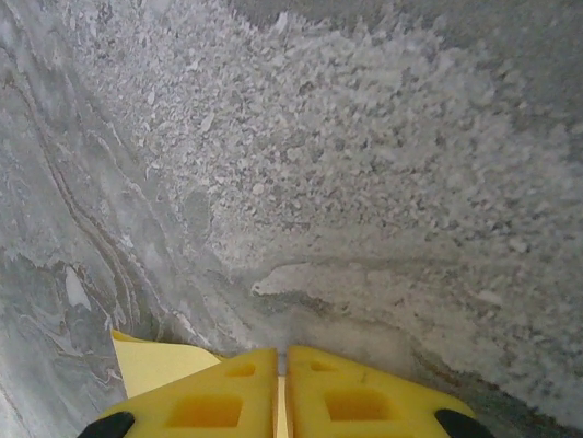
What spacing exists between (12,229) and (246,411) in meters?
0.201

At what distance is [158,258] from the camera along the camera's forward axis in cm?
12.5

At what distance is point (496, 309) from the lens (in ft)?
0.211

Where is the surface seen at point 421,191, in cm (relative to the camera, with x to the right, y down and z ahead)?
(2.0, -0.4, 6.7)

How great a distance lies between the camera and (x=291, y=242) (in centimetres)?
8.8

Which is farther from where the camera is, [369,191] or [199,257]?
[199,257]

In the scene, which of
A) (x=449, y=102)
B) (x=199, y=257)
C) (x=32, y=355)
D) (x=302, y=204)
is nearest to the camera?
(x=449, y=102)

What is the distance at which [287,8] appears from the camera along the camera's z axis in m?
0.075

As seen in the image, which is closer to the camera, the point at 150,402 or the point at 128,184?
the point at 150,402

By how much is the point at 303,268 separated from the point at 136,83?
0.224 ft

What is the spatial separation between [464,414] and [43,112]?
0.165 metres

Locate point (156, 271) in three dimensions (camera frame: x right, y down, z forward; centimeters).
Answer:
(-4.0, 1.5, 12.6)

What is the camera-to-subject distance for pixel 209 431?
6.0cm

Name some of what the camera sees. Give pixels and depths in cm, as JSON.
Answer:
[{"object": "paper", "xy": [160, 364], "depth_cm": 13.1}]

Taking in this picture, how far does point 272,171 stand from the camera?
0.087 meters

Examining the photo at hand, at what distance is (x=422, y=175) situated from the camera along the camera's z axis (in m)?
0.067

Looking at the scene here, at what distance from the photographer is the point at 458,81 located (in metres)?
0.060

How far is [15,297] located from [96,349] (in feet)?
0.325
